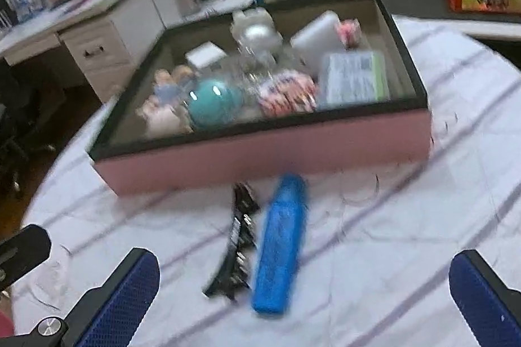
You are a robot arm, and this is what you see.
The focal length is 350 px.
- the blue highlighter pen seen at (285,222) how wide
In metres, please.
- 0.025 metres
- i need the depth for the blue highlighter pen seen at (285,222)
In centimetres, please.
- 22.9 centimetres
